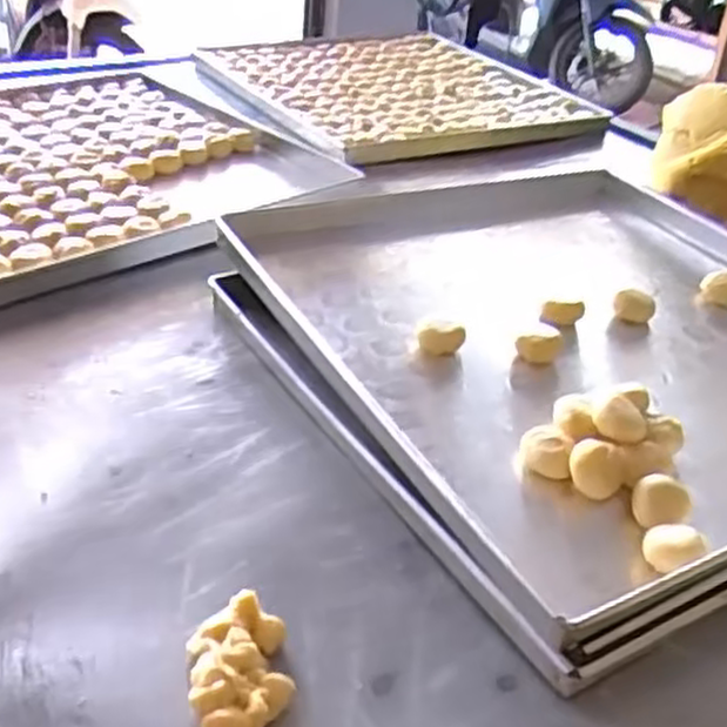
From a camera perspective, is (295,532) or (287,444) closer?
(295,532)

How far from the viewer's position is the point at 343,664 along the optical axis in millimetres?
512

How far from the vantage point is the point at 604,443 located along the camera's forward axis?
594mm

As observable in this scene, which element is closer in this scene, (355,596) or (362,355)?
(355,596)

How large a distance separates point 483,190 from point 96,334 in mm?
434

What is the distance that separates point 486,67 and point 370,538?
112.4 centimetres

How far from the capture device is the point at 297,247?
83.2 cm

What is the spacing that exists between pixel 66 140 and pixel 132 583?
732mm

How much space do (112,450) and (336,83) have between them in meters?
0.907

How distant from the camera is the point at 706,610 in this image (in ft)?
1.747

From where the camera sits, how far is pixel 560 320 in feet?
2.493

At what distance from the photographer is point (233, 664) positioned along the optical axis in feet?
1.570

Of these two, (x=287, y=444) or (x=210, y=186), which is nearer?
(x=287, y=444)

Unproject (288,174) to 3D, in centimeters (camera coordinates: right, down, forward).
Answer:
(-9.5, -23.8, 110.7)

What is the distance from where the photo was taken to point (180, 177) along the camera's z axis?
107.1 cm

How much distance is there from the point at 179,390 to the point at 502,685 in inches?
13.73

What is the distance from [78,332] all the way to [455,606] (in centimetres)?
42.9

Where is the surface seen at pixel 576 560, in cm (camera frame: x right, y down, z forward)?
(13.3, 12.3, 55.0)

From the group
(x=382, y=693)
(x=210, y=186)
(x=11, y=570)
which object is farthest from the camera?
(x=210, y=186)

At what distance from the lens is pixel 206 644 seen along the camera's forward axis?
49.1cm

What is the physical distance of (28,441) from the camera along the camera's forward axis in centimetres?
64.8

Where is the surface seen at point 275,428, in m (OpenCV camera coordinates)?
(-0.069, 0.051, 0.694)

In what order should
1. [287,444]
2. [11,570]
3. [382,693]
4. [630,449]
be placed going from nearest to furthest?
[382,693]
[11,570]
[630,449]
[287,444]
